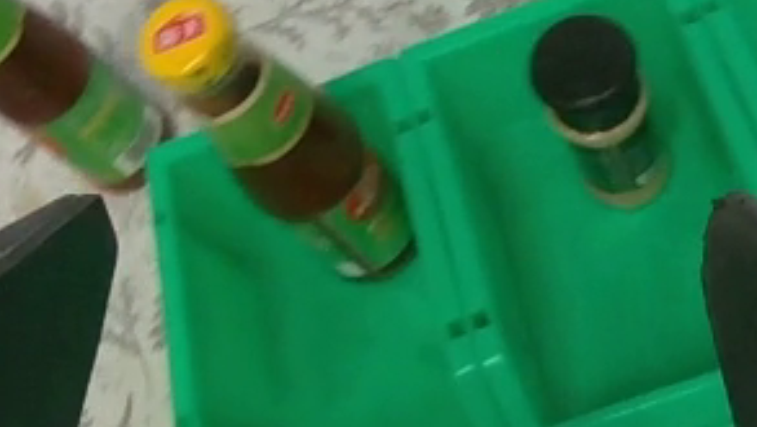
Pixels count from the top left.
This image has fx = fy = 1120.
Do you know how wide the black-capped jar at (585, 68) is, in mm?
It's about 36 millimeters across.

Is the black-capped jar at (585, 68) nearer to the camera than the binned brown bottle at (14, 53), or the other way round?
It looks like the black-capped jar is nearer.

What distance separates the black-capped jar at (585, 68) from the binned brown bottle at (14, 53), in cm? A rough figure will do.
The distance is about 25 centimeters.

